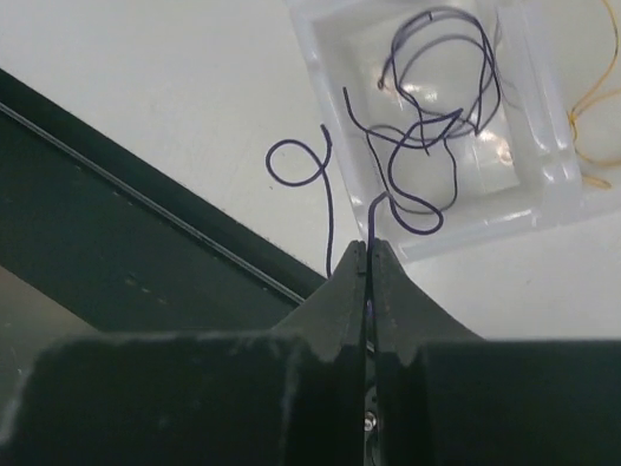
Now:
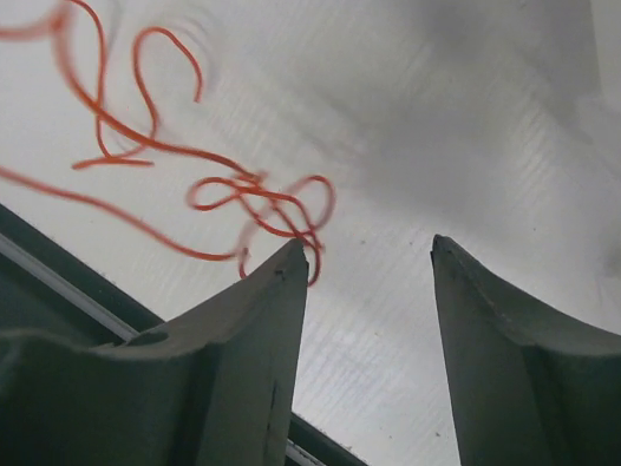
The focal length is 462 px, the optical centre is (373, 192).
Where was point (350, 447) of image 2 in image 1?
[225, 207]
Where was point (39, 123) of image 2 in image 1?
[35, 16]
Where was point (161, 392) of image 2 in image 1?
on the gripper
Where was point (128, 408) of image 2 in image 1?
on the gripper
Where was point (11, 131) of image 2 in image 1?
[18, 23]
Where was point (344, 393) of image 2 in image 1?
[218, 167]
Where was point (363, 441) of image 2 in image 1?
[232, 200]
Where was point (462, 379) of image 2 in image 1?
on the gripper
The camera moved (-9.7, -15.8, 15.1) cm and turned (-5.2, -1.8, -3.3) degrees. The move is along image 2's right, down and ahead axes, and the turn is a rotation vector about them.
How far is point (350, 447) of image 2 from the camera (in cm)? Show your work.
Same point in image 1: (225, 207)
Lens distortion: small
Corrected for the turn = (225, 207) rotated by (5.2, 1.8, 3.3) degrees = (241, 157)
Disparity in y = 157 - 447 = -290 px
Pixels from centre = 157 - 192 = -35 px
Depth = (focal length × move down - pixels from centre × move ahead) / disparity = (462 × (-15.8) - (-35) × 15.1) / (-290) = (-7299.6 - (-528.5)) / (-290) = -6771.1 / (-290) = 23.3 cm
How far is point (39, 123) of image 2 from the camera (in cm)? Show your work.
Same point in image 1: (35, 16)
Lens distortion: small
Corrected for the turn = (35, 16) rotated by (5.2, 1.8, 3.3) degrees = (55, -49)
Disparity in y = -49 - 123 = -172 px
Pixels from centre = -49 - 192 = -241 px
Depth = (focal length × move down - pixels from centre × move ahead) / disparity = (462 × (-15.8) - (-241) × 15.1) / (-172) = (-7299.6 - (-3639.1)) / (-172) = -3660.5 / (-172) = 21.3 cm
